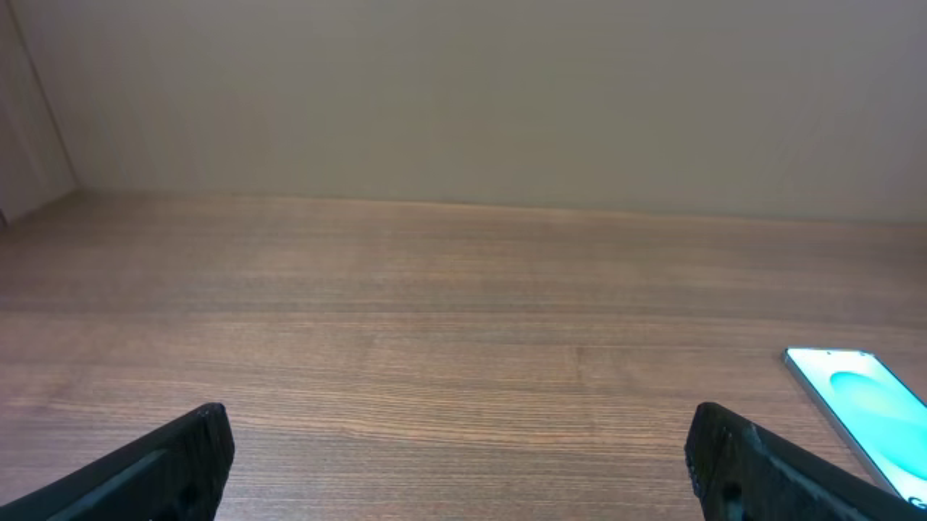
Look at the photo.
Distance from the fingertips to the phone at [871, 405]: 37 centimeters.
